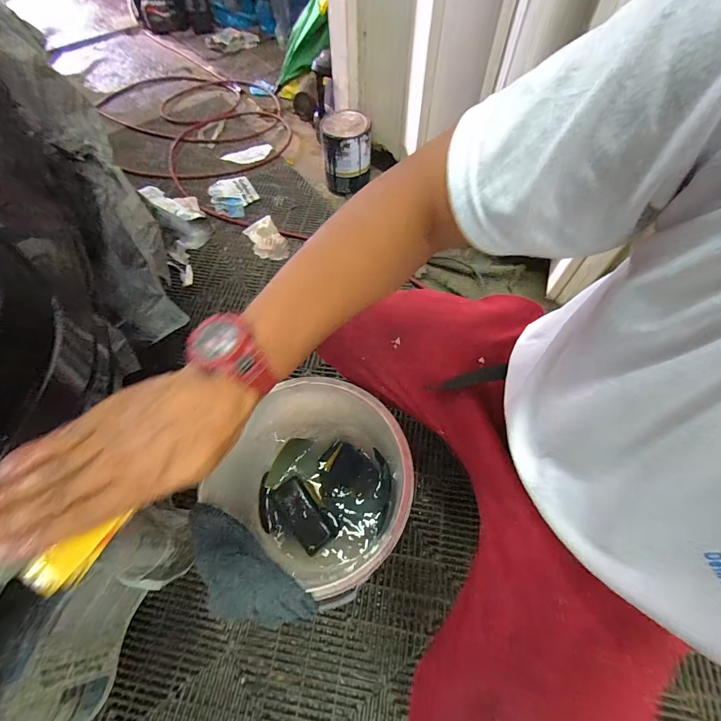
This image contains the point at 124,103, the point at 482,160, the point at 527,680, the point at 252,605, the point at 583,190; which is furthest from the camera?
the point at 124,103

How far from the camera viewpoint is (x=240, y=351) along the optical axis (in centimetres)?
28.4

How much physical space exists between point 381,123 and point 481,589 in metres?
1.633

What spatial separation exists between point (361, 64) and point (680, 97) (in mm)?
1330

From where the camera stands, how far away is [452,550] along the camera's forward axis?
71.9cm

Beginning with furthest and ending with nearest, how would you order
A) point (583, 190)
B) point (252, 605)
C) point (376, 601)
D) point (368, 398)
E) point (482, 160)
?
point (376, 601)
point (368, 398)
point (252, 605)
point (482, 160)
point (583, 190)

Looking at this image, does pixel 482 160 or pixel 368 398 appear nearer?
pixel 482 160

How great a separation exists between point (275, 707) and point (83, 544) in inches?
23.41

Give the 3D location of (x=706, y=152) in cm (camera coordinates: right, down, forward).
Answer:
(15.6, -9.4, 16.1)

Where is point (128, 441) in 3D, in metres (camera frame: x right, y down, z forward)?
(-0.168, 0.059, 0.259)

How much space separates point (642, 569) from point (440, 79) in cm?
122.1

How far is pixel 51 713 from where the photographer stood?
405mm

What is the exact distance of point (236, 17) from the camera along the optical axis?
6.193ft

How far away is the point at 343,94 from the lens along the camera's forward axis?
1.220 metres

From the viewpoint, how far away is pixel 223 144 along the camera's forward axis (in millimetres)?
1381

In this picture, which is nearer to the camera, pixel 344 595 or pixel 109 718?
pixel 344 595

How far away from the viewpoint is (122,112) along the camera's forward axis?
1520mm

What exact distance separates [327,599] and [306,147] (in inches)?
59.21

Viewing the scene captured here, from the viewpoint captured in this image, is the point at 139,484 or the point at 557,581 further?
the point at 557,581

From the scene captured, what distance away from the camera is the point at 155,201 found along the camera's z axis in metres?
1.182

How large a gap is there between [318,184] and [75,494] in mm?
1268

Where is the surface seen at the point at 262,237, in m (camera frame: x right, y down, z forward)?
(-0.313, -0.393, 1.136)

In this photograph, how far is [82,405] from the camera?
371 millimetres
